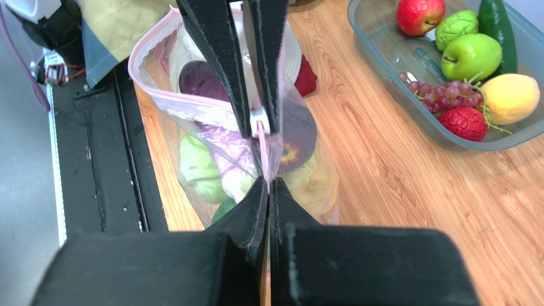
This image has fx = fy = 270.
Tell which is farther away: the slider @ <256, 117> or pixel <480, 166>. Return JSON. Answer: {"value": "pixel <480, 166>"}
